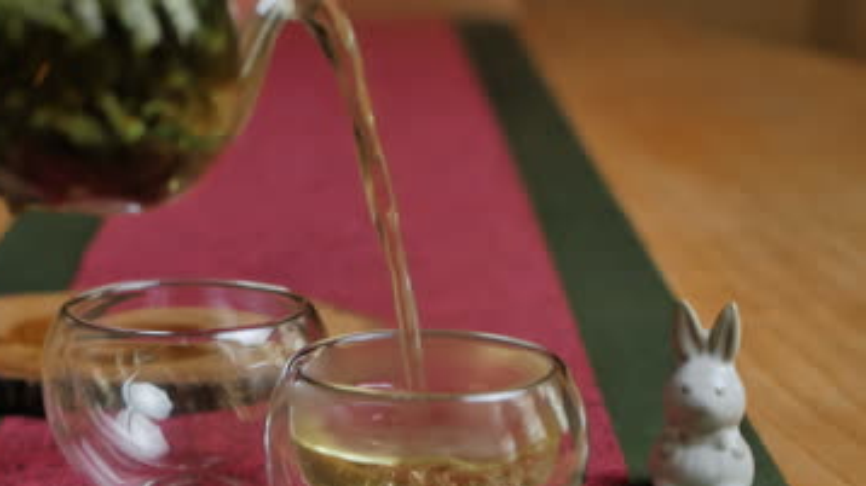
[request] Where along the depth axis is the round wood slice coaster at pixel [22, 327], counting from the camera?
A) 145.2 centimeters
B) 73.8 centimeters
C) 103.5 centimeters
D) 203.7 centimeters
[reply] B)
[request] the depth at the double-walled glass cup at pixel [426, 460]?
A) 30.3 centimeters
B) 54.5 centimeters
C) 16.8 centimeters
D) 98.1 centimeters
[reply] B)
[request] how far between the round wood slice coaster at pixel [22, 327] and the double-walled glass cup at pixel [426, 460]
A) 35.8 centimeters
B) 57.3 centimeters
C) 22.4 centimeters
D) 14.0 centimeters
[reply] C)
